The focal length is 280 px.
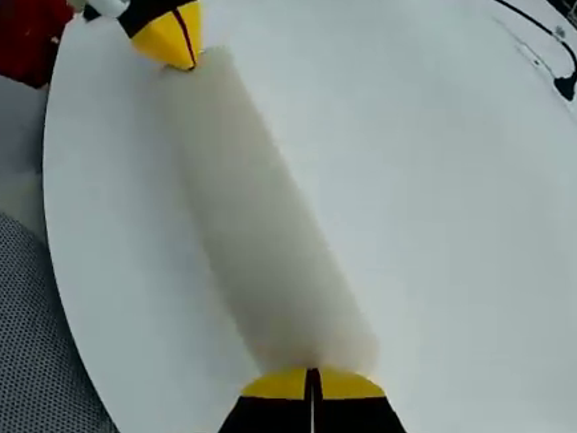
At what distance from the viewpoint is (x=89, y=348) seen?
147 millimetres

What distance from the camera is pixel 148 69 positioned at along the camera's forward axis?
0.720 feet

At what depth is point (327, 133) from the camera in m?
0.187

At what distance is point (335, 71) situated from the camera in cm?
20.7

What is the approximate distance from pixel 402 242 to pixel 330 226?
46mm

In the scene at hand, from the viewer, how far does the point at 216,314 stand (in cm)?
15.4

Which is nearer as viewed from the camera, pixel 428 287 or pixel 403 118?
pixel 428 287

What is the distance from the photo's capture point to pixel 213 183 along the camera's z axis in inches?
6.99

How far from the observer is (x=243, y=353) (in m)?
0.146

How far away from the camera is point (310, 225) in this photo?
0.167 meters

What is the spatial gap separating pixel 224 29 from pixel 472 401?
1.238 ft

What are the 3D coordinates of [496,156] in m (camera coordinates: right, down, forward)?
(0.169, -0.055, 0.182)

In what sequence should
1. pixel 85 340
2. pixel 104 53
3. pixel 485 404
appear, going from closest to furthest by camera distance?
pixel 485 404
pixel 85 340
pixel 104 53

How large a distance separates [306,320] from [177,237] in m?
0.094

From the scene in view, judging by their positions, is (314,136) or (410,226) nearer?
(410,226)

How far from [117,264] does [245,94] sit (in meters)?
0.153

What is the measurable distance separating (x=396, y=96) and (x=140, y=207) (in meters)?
0.208

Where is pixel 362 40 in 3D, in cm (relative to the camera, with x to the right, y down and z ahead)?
(6.5, -16.8, 22.1)

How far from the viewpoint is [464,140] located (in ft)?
0.610

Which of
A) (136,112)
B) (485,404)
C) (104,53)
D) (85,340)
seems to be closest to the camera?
(485,404)

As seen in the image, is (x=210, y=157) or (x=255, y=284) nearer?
(x=255, y=284)

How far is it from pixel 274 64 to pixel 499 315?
257 mm

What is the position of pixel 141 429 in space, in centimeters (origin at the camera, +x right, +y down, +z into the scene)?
(-10.4, 14.0, 13.0)
